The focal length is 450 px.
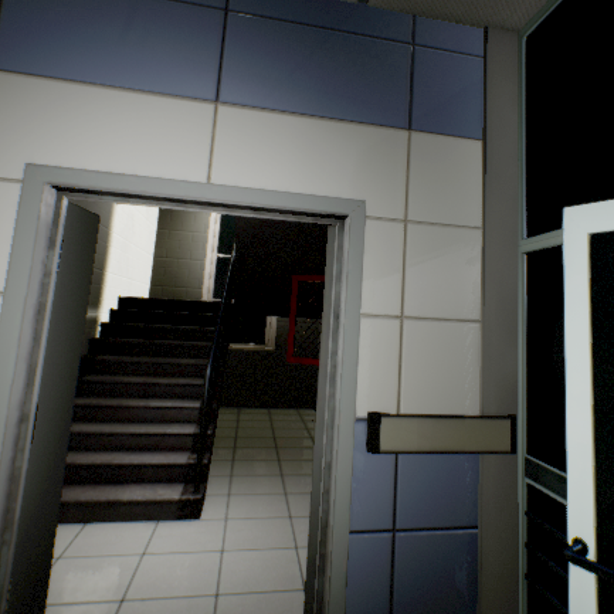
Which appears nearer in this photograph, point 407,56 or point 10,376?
point 10,376

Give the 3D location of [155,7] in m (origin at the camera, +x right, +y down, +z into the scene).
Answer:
(-0.75, -1.49, 2.16)

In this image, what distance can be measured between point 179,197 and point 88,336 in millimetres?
3811

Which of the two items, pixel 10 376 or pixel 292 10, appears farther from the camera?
pixel 292 10

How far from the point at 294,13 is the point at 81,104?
115 cm

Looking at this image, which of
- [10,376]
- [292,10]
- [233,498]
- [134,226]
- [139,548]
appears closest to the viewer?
[10,376]

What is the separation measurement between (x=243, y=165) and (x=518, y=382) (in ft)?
5.85

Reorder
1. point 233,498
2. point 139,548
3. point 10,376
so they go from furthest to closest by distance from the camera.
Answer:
point 233,498
point 139,548
point 10,376

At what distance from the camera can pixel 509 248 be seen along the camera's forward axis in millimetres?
2329

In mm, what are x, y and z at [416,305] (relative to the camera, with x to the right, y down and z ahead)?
(566, -15, 2293)

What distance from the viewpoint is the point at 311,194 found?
2201mm

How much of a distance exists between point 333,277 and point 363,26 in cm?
138

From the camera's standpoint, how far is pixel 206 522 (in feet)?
12.4

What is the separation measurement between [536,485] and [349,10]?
2603 mm

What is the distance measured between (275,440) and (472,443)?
14.0 ft

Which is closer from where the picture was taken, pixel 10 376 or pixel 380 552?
pixel 10 376

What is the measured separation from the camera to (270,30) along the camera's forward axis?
87.7 inches

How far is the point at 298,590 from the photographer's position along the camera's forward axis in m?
2.89

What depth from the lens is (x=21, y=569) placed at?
2.39m

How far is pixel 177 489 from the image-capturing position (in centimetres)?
392

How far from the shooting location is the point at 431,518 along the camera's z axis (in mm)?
2282

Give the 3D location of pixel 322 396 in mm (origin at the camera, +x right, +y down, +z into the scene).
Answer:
(95, 455, 2459)

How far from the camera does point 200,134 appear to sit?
2181mm
